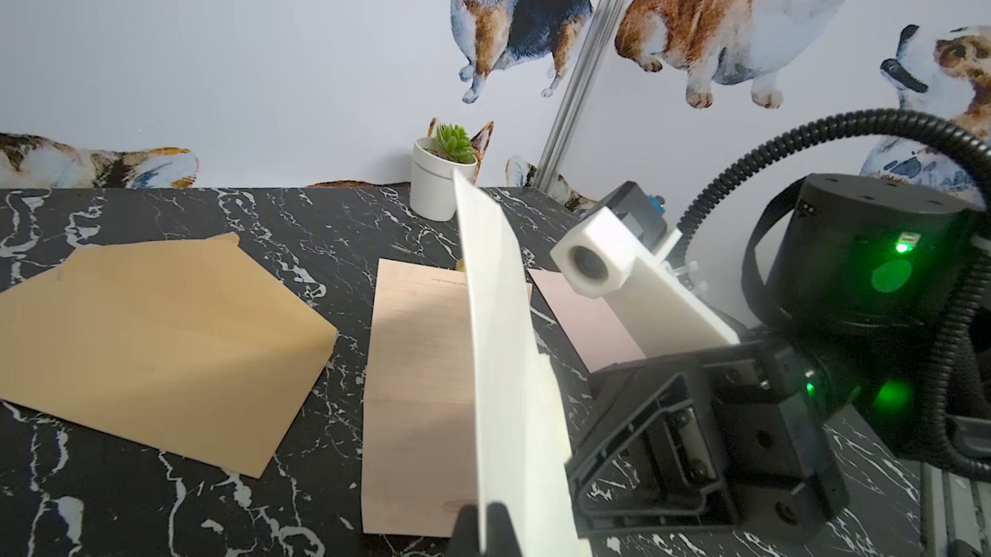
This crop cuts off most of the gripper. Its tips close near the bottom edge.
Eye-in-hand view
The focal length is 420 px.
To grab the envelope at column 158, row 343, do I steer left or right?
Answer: Left
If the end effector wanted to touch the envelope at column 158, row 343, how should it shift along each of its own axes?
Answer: 9.2in left, 3.2in down, 7.4in forward
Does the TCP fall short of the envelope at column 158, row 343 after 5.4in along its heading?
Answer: Yes
